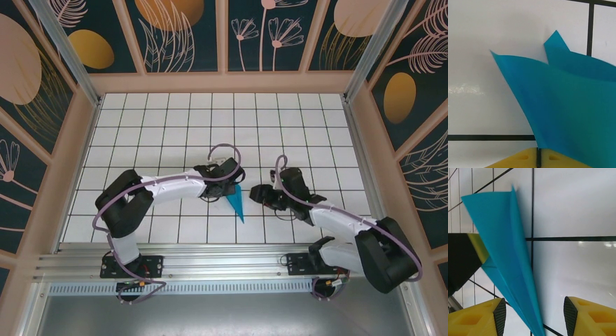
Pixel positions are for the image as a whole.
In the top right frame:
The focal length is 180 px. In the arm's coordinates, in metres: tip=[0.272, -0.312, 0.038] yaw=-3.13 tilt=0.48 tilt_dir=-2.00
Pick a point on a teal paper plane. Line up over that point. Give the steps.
Teal paper plane: at (582, 105)
Spot straight below the gripper: (528, 139)
Error right in the picture ≈ 0.039 m
Error up in the picture ≈ 0.024 m
Picture right, in the arm's axes = (cos(yaw), sin(yaw)) = (cos(-3.13), sin(-3.13)) = (-1.000, -0.012)
Picture up, in the arm's axes = (-sin(yaw), cos(yaw)) = (0.012, -1.000)
Move = error right × picture right + error up × picture up = 0.039 × (-1.000, -0.012) + 0.024 × (0.012, -1.000) = (-0.039, -0.024) m
New position = tip + move = (0.272, -0.312) + (-0.039, -0.024) = (0.233, -0.336) m
Distance to move = √((-0.039)² + (-0.024)²) = 0.046 m
Already lined up (within 0.02 m)? 0.046 ≥ 0.02, so no
